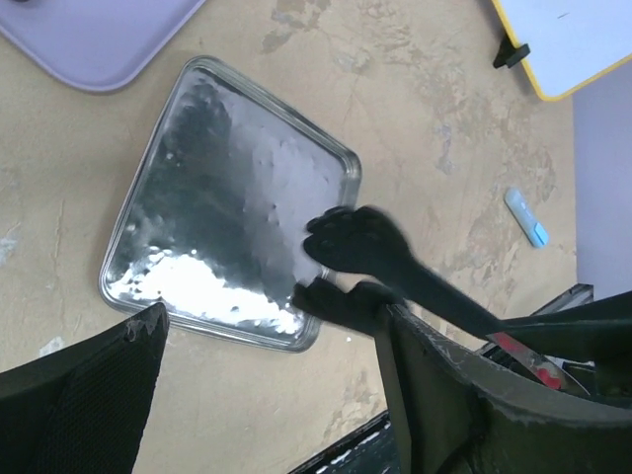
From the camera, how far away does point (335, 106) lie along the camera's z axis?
388 mm

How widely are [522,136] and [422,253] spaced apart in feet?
0.854

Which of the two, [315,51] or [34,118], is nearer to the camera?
[34,118]

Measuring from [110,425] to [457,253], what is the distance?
0.476 metres

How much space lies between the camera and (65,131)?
0.255 meters

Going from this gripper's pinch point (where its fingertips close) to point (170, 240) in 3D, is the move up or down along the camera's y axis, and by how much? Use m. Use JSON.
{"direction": "up", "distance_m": 0.024}

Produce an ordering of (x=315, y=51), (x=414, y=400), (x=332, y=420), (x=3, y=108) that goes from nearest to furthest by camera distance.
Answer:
(x=414, y=400) → (x=3, y=108) → (x=315, y=51) → (x=332, y=420)

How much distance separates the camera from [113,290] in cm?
27.4

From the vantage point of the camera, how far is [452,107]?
49.6 centimetres

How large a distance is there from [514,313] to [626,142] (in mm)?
329

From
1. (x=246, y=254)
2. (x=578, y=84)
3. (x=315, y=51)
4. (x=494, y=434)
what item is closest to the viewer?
(x=494, y=434)

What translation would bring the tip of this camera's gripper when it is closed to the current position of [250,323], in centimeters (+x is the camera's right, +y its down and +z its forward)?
(-4.0, 4.3, 19.0)

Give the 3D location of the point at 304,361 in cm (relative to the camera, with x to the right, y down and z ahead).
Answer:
(-1.1, 11.3, 38.4)

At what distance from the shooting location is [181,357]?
12.21 inches

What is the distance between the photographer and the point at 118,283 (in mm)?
276

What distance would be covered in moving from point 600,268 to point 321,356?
0.592m

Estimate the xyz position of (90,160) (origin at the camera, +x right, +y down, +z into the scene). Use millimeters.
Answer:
(-144, -49, 265)

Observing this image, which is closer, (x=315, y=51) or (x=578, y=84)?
(x=315, y=51)

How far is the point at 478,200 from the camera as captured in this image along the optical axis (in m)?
0.541

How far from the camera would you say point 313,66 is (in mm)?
370

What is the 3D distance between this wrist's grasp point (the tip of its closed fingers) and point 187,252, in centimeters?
17.6

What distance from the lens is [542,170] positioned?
0.639m

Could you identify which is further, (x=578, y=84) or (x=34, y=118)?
(x=578, y=84)

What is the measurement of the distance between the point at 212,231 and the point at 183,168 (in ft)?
0.166

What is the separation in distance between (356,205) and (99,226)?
9.08 inches

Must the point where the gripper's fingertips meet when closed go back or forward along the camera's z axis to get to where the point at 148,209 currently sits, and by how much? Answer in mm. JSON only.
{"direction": "forward", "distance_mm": 137}

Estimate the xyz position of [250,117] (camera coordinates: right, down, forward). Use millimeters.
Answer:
(-51, -93, 328)
